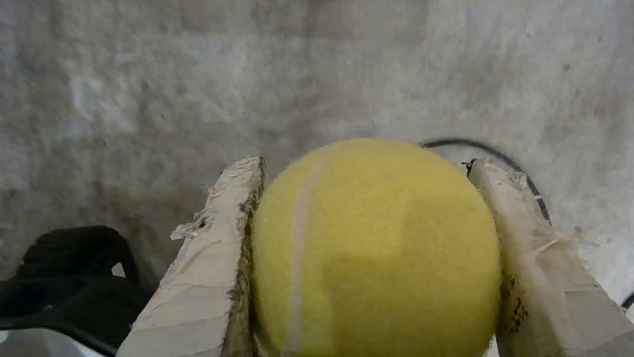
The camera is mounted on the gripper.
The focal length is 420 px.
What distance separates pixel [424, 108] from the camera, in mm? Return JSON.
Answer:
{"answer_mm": 471}
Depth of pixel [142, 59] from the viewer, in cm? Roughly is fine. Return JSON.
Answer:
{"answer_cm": 49}
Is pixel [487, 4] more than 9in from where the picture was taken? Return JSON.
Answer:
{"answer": true}
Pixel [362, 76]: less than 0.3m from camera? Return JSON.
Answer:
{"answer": false}
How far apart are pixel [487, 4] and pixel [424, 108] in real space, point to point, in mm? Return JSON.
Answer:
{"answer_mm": 124}
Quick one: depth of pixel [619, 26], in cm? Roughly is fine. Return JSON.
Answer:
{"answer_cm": 43}
